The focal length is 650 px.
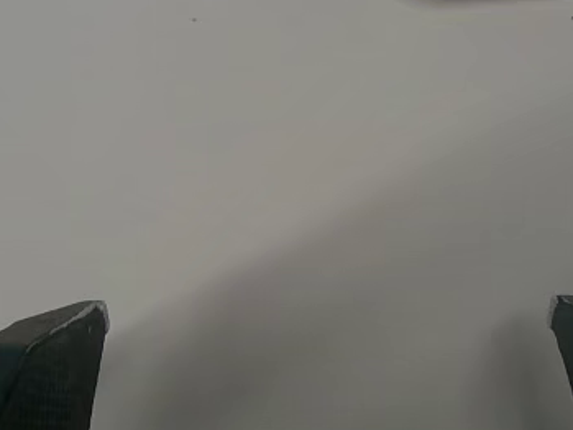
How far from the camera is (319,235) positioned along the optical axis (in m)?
0.124

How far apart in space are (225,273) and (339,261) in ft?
0.070

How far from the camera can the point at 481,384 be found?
0.349 feet

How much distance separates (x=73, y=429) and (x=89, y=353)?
13 mm

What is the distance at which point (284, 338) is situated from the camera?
0.115m

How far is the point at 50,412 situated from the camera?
0.245 ft

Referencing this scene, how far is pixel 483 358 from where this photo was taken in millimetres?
109

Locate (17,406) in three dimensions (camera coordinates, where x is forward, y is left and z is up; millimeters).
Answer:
(67, 28, -20)

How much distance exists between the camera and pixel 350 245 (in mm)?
122

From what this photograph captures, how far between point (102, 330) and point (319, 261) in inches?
1.67

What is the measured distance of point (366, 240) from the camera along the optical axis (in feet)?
0.401

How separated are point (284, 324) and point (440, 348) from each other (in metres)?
0.028

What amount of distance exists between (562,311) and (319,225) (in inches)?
1.84

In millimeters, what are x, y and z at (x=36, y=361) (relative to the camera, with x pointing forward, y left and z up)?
(73, 29, -17)

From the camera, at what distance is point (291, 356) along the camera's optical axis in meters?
0.114

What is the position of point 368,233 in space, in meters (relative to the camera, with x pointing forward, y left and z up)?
(0.123, -0.016, -0.004)

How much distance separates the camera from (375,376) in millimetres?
111
